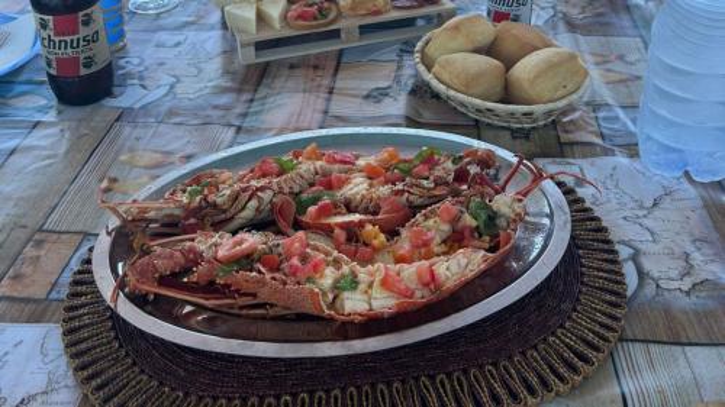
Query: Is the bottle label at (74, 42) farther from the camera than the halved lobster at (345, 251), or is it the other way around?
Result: bottle label
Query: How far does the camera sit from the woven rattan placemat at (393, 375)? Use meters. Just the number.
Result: 0.866
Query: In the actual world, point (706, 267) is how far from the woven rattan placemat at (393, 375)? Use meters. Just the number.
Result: 0.329
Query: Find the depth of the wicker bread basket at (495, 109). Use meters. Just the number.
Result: 1.149
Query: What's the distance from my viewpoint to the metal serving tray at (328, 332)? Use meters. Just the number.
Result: 0.845
